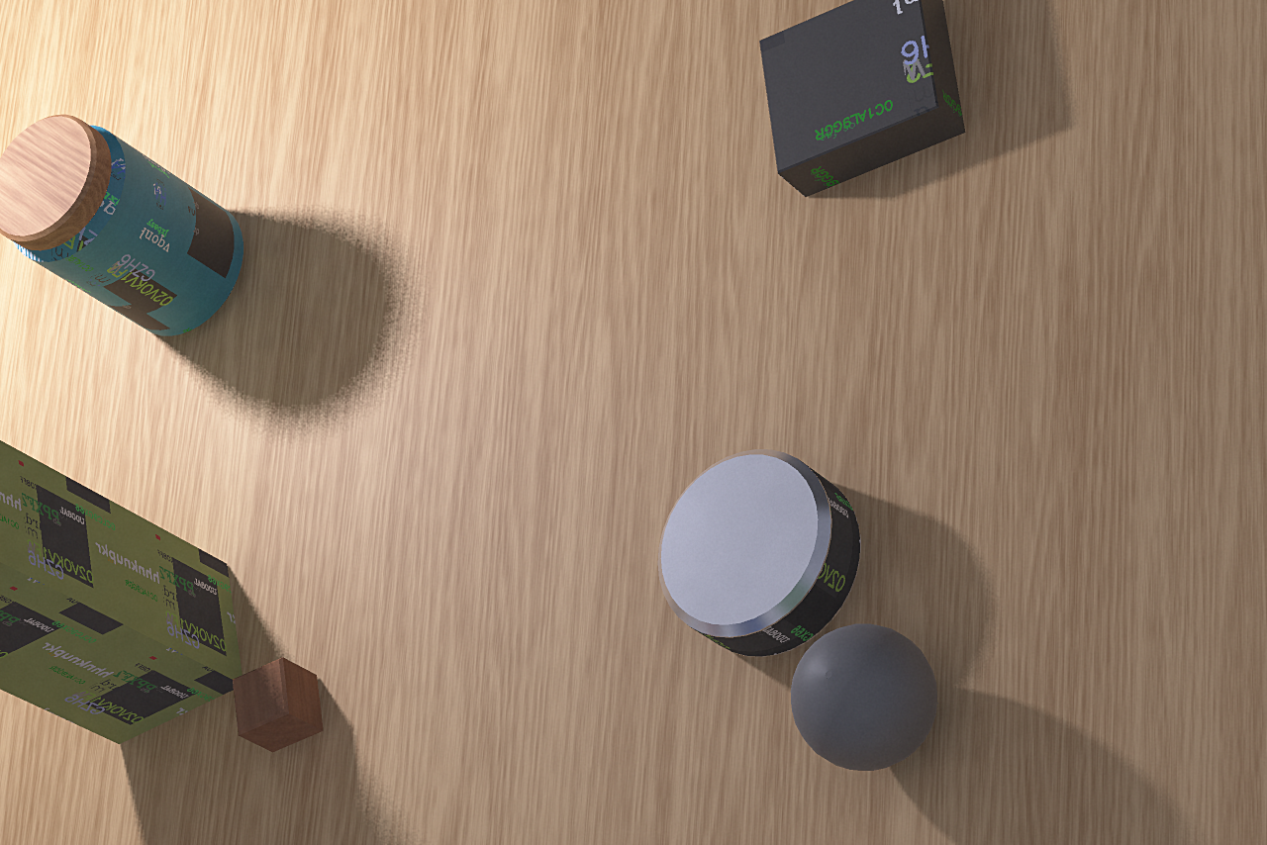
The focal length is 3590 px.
Q1. Give me the direct distance from the can at <759, 553> to the ball at <864, 697>.
A1. 10 cm

Q2. How far would I have to move to get from the jar at <118, 225> to the spot at <697, 729> in a straight line?
A2. 39 cm

Q3. What distance is there between the block at <277, 704> and the spot at <130, 699>?
A3. 9 cm

